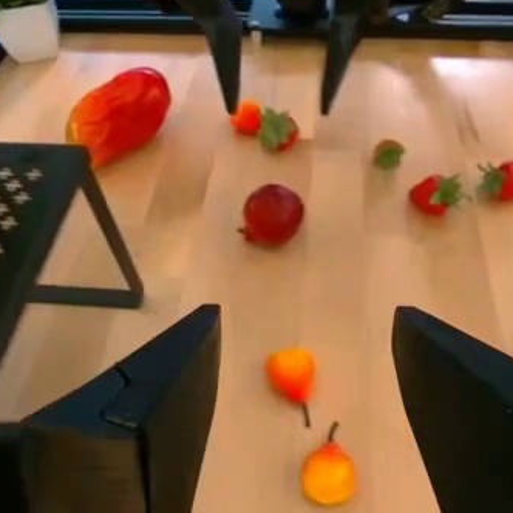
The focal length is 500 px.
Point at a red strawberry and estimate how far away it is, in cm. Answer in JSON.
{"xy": [434, 195], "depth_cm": 40.7}
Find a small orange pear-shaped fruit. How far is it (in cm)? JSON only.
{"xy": [328, 475], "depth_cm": 27.8}
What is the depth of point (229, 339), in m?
0.36
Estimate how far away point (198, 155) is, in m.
0.49
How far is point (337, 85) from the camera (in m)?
0.29
